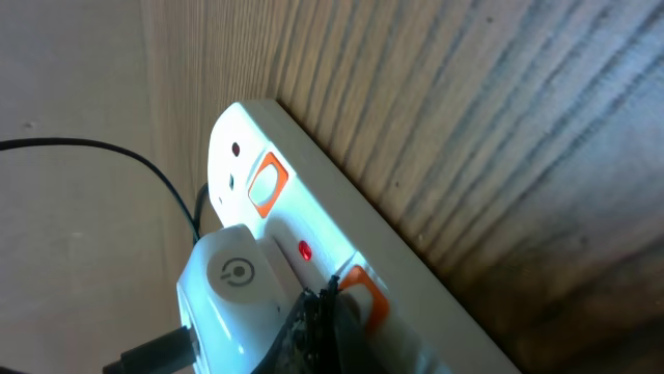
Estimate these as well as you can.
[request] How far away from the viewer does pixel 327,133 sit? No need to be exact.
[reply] It's 5 in away.
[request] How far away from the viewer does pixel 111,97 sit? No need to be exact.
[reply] It's 15 in away.
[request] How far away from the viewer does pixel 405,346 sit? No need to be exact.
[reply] It's 3 in away.
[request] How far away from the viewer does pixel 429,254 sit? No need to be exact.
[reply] It's 4 in away.
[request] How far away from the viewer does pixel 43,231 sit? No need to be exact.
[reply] It's 18 in away.
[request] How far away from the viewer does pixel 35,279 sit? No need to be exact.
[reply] It's 20 in away.
